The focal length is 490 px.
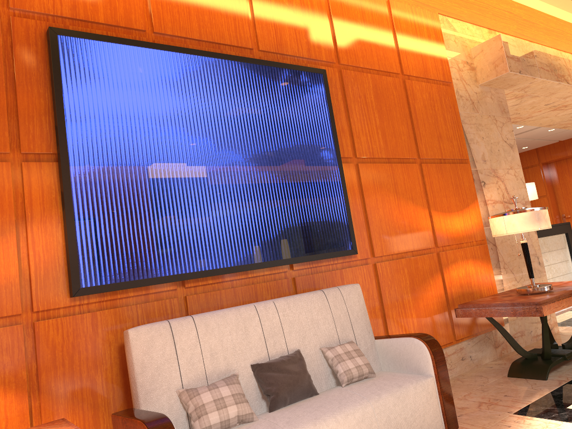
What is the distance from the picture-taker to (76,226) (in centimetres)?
255

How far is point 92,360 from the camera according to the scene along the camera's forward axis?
2508 mm

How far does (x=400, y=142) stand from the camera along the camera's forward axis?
432 centimetres

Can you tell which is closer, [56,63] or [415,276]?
[56,63]

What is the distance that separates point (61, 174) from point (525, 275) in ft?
15.0

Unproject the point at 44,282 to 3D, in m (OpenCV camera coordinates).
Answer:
(-1.20, 0.43, 2.46)

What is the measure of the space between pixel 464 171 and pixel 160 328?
134 inches

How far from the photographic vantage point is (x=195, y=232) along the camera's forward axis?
2.93 meters

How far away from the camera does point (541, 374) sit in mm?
3722

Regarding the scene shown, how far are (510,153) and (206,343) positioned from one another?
14.0 feet

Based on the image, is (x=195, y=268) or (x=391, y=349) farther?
(x=391, y=349)

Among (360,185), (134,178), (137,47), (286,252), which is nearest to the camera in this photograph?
(134,178)

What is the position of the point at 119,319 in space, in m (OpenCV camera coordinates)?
(-0.88, 0.66, 2.63)

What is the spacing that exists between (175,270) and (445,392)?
5.63 feet

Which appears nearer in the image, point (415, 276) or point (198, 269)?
point (198, 269)

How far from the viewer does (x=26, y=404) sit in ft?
7.55

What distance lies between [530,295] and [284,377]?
233 centimetres

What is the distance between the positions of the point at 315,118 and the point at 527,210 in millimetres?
1811

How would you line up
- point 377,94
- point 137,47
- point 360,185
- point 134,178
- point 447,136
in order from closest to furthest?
1. point 134,178
2. point 137,47
3. point 360,185
4. point 377,94
5. point 447,136

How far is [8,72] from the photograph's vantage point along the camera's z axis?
2579mm

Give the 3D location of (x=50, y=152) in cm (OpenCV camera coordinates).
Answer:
(-124, -22, 260)

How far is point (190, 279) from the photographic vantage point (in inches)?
112

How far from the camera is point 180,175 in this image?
2952 millimetres
